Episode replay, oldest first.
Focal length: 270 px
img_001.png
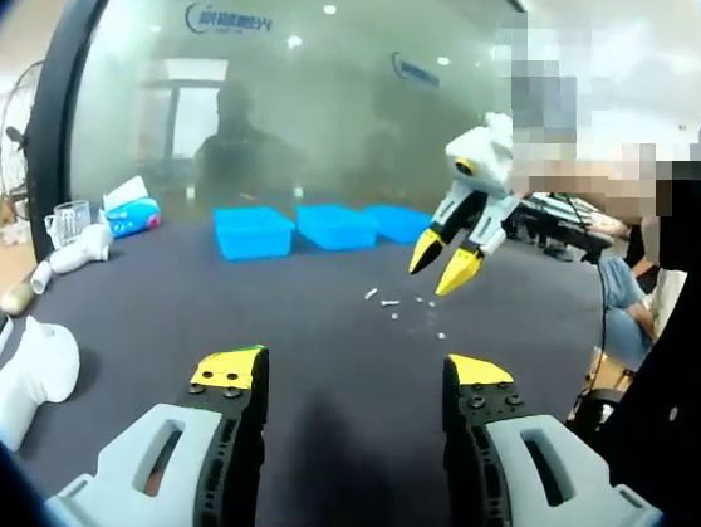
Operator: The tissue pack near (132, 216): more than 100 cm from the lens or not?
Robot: No.
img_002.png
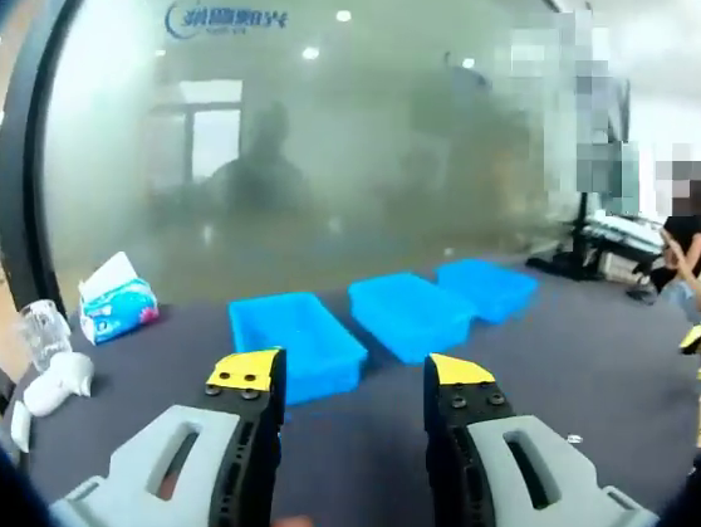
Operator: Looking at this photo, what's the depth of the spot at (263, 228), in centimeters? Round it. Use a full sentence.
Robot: The distance between the lens and the spot at (263, 228) is 45 cm.
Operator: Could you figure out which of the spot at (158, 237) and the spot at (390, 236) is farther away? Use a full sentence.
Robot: When the spot at (158, 237) and the spot at (390, 236) are compared by camera distance, the farther is the spot at (390, 236).
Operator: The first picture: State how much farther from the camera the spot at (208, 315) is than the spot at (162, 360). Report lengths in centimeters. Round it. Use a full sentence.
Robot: The offset in depth of the spot at (208, 315) relative to the spot at (162, 360) is 7 cm.
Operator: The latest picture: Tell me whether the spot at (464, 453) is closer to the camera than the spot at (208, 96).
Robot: Yes.
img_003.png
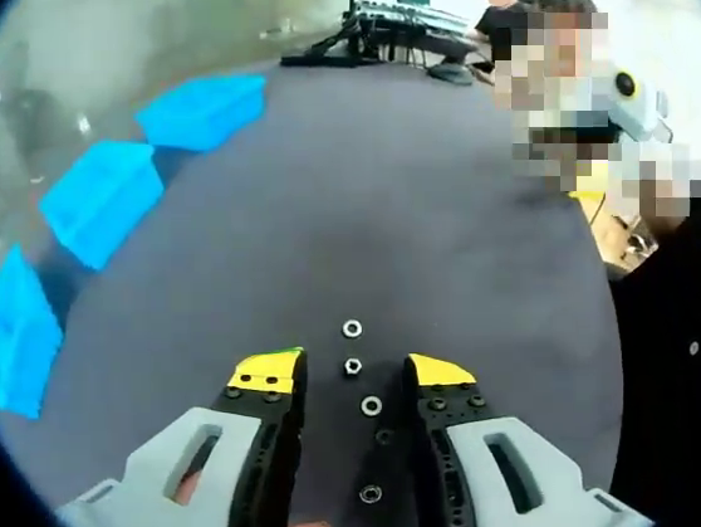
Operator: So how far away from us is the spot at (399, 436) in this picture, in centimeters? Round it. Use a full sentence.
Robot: The distance from the camera to the spot at (399, 436) is 11 cm.
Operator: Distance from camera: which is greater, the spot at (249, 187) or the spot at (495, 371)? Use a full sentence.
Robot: Comparing the spot at (495, 371) and the spot at (249, 187), the more distant object is the spot at (249, 187).
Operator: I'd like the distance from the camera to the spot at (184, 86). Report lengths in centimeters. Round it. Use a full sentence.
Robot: Looking through the camera, the spot at (184, 86) is about 28 cm away.
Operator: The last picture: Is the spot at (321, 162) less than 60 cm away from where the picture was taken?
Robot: Yes.
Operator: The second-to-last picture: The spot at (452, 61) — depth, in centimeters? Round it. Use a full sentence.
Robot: From the look of it, the spot at (452, 61) is 51 cm from the camera.
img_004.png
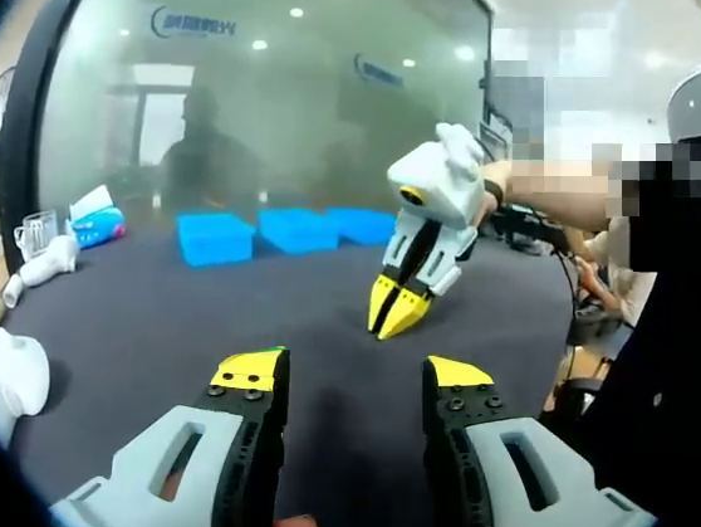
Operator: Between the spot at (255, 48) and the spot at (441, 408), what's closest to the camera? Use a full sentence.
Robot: From the camera's viewpoint, the closer of the spot at (255, 48) and the spot at (441, 408) is the spot at (441, 408).
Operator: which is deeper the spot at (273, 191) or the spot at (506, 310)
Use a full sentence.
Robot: Out of the spot at (273, 191) and the spot at (506, 310), the one further from the camera is the spot at (273, 191).
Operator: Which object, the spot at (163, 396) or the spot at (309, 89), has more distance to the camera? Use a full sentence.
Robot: In this photo, of the spot at (163, 396) and the spot at (309, 89), the more distant one is the spot at (309, 89).
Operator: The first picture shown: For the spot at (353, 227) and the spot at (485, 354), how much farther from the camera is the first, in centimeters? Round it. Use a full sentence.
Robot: The front-to-back separation from the spot at (485, 354) back to the spot at (353, 227) is 25 cm.
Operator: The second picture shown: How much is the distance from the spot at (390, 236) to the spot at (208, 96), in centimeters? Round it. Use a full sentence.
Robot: Between the spot at (390, 236) and the spot at (208, 96), the distance is 46 cm.
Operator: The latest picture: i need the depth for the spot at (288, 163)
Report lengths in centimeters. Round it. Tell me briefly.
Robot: The spot at (288, 163) sits 68 cm from the camera.
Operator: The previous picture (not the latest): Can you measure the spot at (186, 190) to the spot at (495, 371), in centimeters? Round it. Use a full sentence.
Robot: The direct distance between the spot at (186, 190) and the spot at (495, 371) works out to 28 cm.
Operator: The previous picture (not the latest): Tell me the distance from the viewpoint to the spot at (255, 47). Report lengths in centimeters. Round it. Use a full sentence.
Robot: In camera coordinates, the spot at (255, 47) has a depth of 50 cm.
